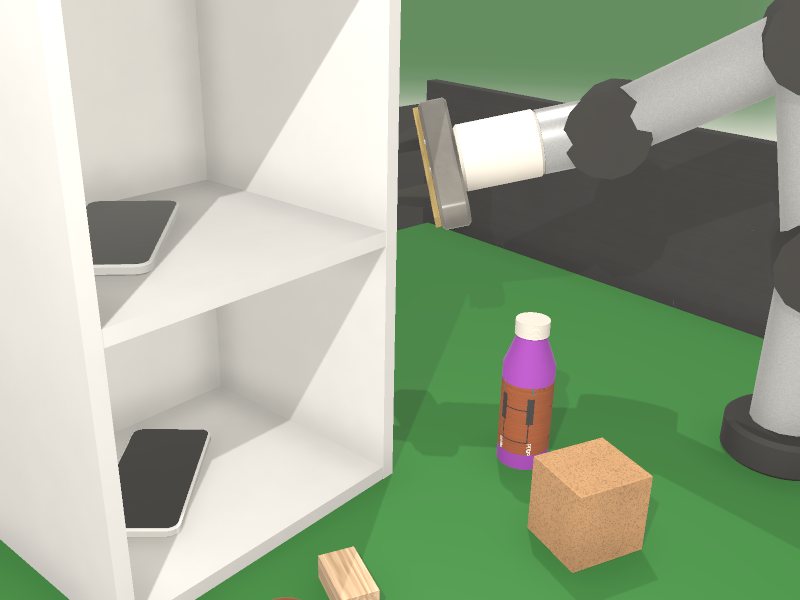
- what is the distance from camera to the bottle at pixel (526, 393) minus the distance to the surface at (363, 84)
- 10.3 cm
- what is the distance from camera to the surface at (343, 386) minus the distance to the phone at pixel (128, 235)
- 13.3 cm
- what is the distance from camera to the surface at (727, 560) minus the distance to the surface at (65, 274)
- 18.8 cm
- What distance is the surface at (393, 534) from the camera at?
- 69.8 cm
